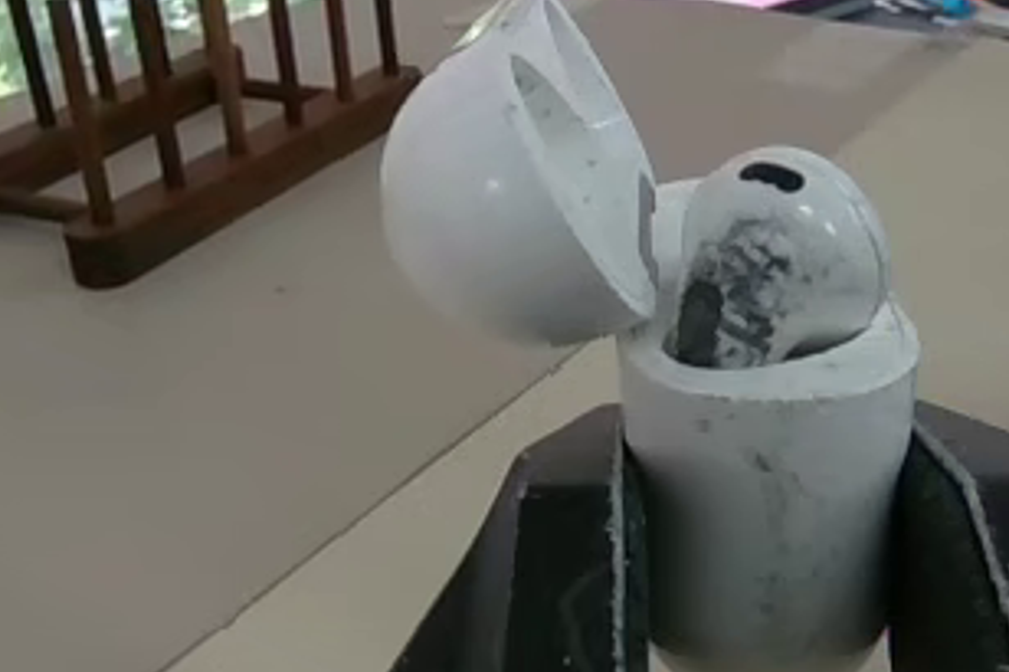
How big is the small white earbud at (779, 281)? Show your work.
Actual size ≈ 1.5 cm
Edges: (779, 149), (779, 362)
Size in pixels = 362 - 149 = 213 px
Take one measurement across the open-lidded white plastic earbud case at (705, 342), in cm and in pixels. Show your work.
Actual size ≈ 4.9 cm
Edges: (485, 14), (882, 604)
Size in pixels = √((882 - 485)² + (604 - 14)²) = 711 px
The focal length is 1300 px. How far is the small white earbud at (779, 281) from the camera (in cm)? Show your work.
Distance = focal length × actual size / size in pixels = 1300 × 1.5 / 213 = 9.2 cm
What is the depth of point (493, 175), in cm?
7.8
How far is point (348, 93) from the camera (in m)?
0.538
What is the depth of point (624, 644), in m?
0.069
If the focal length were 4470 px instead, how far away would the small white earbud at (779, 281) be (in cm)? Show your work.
Distance = focal length × actual size / size in pixels = 4470 × 1.5 / 213 = 31.5 cm
